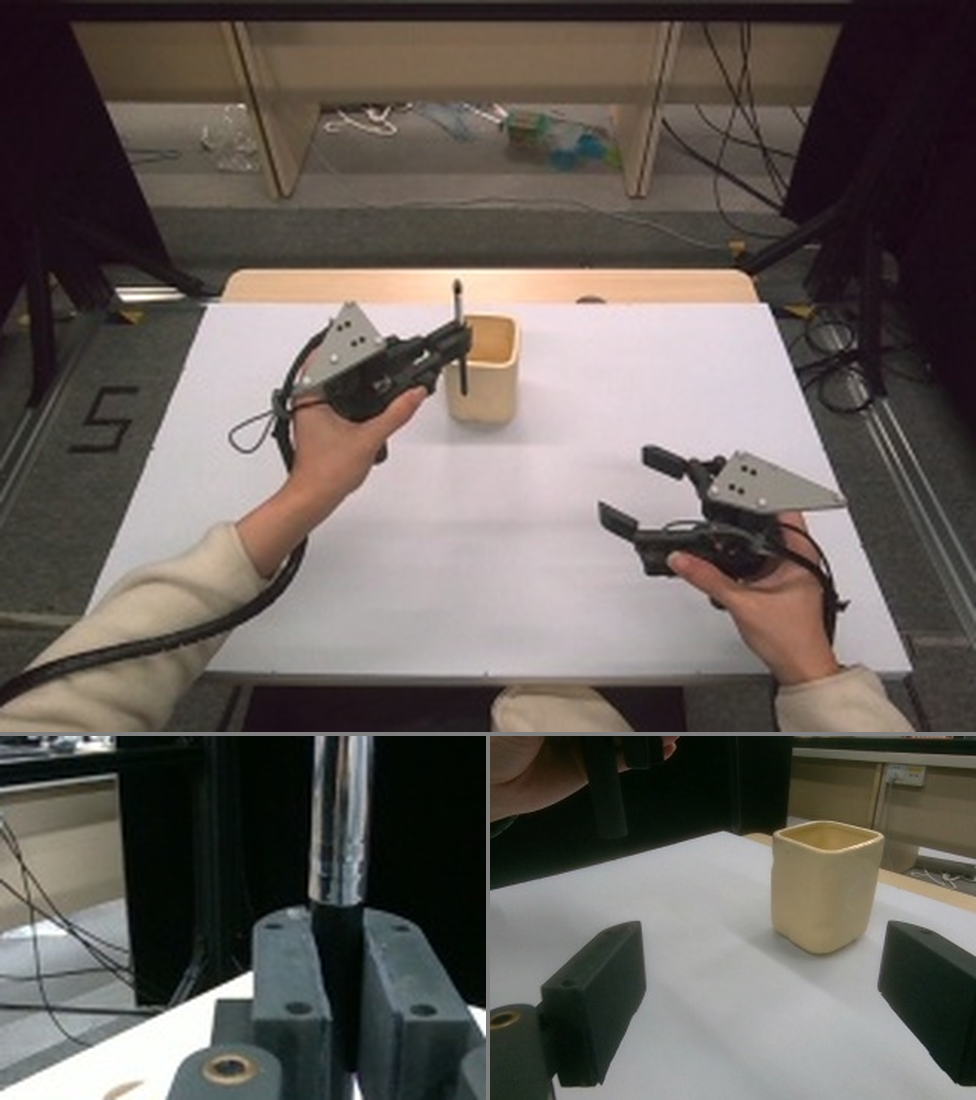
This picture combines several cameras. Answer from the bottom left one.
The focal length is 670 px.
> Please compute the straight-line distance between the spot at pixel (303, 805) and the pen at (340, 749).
1.24 m
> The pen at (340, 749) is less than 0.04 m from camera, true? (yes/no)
no
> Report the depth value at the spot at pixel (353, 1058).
0.11 m
